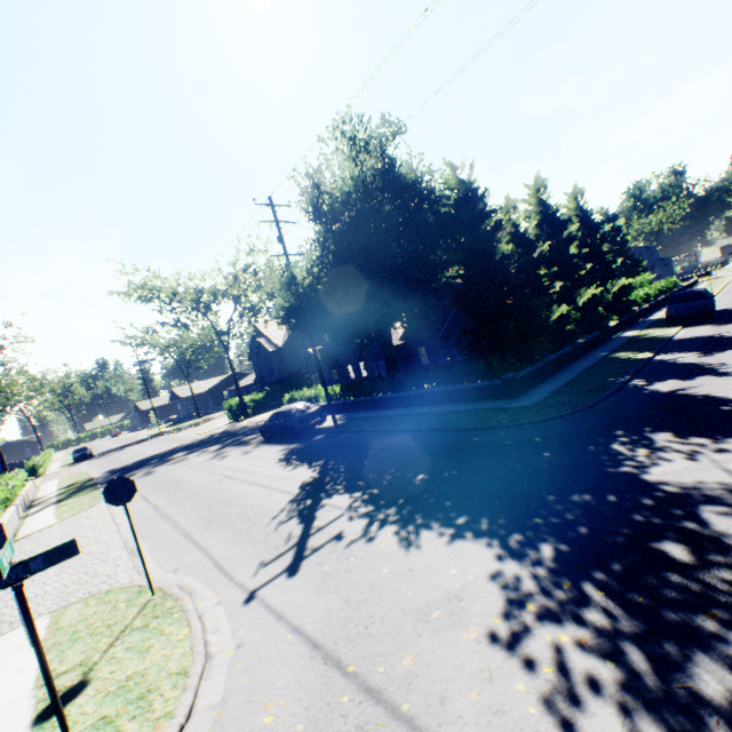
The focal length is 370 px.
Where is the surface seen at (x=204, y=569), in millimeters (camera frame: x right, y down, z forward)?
(-3358, 4212, 7594)

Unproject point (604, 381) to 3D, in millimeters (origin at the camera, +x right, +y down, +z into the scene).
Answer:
(8399, 544, 12891)

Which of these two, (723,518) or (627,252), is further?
(627,252)

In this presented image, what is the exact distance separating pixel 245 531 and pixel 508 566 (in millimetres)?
6360

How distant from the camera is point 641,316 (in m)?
27.4

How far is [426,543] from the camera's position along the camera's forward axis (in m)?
6.19

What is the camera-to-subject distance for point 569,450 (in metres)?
8.28

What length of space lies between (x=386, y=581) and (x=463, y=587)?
120 cm

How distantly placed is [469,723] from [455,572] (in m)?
2.07

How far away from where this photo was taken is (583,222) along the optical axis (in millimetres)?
26391

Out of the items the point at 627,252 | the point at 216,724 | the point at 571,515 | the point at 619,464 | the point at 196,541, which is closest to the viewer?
the point at 216,724

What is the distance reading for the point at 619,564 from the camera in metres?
4.56

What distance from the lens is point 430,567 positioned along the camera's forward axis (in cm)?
553

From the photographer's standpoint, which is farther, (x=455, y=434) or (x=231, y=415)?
(x=231, y=415)

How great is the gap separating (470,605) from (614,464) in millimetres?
4394

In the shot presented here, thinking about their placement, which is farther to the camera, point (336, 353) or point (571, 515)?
point (336, 353)

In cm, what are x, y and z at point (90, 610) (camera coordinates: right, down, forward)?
(-528, 468, 702)

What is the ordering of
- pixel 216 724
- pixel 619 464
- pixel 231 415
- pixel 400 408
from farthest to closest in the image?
pixel 231 415
pixel 400 408
pixel 619 464
pixel 216 724

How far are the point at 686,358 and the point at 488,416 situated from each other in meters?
7.69

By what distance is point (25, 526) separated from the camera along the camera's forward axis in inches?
635

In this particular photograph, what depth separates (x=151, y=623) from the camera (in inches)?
236

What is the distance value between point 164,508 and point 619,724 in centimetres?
1386

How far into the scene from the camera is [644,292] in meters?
31.8
